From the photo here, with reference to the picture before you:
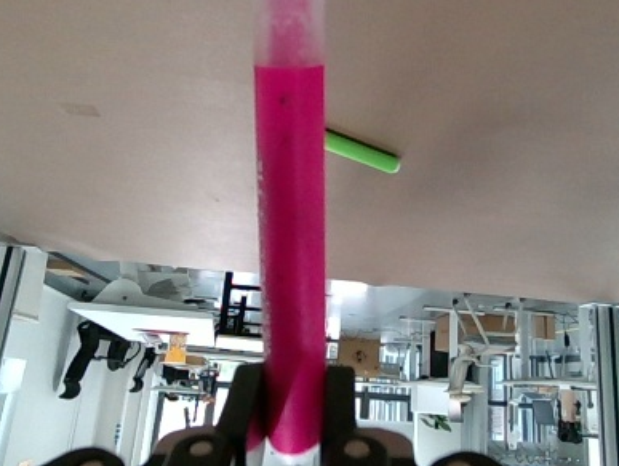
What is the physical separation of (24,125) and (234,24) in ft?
0.968

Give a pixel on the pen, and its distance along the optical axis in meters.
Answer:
(291,207), 0.131 meters

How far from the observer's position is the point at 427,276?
113.4 cm

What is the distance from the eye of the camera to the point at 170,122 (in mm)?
545

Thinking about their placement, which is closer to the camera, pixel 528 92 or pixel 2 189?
pixel 528 92

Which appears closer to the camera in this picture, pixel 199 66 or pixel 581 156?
pixel 199 66

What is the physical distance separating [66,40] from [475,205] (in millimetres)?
468

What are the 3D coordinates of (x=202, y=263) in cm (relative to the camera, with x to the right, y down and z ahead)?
(-19.9, 5.4, 117.6)

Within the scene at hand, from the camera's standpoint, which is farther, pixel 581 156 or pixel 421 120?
pixel 581 156

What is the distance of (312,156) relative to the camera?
0.128m

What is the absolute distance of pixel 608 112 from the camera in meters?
0.457

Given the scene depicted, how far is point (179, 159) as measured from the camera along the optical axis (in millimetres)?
636

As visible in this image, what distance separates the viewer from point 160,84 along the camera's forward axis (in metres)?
0.477

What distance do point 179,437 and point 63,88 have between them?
0.438 m

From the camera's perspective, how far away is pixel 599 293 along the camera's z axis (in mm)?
1183

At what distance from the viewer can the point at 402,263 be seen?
104.2 cm

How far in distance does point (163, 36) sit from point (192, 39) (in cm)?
1.9

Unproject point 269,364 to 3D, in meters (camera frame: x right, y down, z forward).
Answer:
(-0.009, 0.030, 0.147)
